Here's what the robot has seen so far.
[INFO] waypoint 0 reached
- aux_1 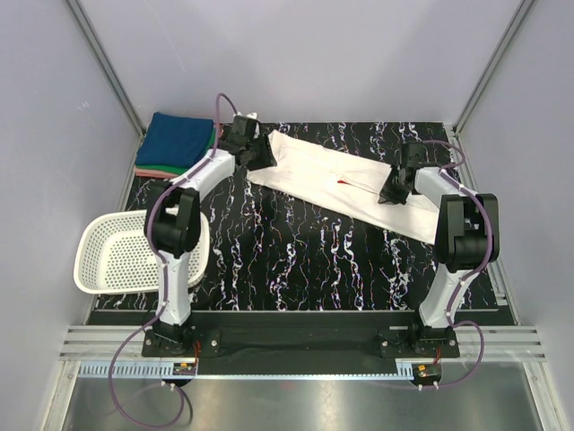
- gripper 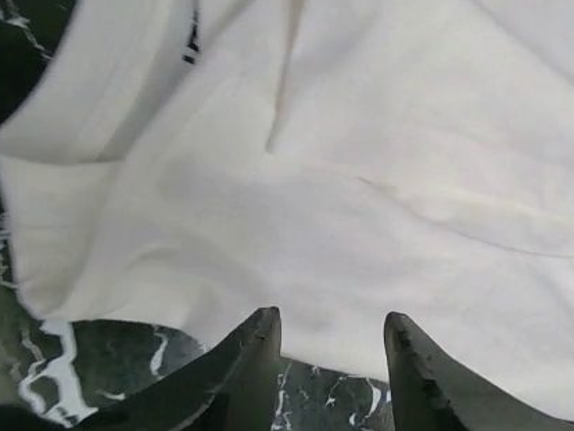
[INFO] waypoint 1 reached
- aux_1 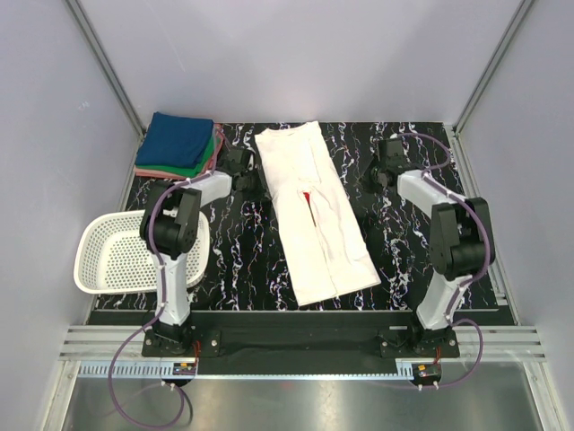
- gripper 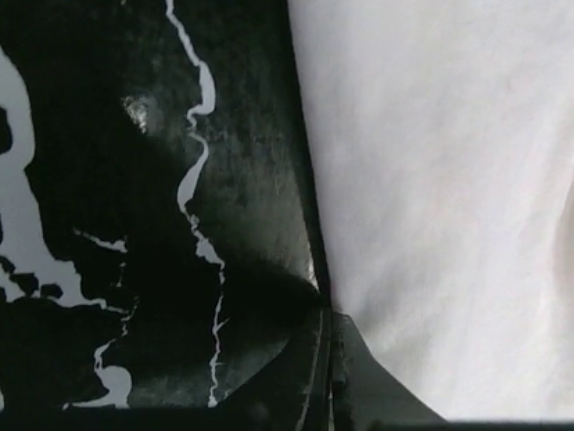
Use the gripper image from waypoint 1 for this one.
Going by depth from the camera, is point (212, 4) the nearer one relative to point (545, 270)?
Yes.

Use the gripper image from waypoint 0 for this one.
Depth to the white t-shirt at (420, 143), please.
It's 9.3 inches away.

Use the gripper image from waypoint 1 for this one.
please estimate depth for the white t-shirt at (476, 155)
That's 5.5 inches.

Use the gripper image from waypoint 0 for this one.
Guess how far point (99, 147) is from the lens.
It's 8.0 inches away.

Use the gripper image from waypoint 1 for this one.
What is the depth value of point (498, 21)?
Depth: 5.2 inches.

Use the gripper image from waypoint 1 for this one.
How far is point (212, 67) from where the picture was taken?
Depth: 4.6 inches.

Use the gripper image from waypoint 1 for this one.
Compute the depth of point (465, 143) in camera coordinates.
Looks like 5.4 inches.

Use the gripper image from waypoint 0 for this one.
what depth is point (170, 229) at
Roughly 8.1 inches from the viewpoint.

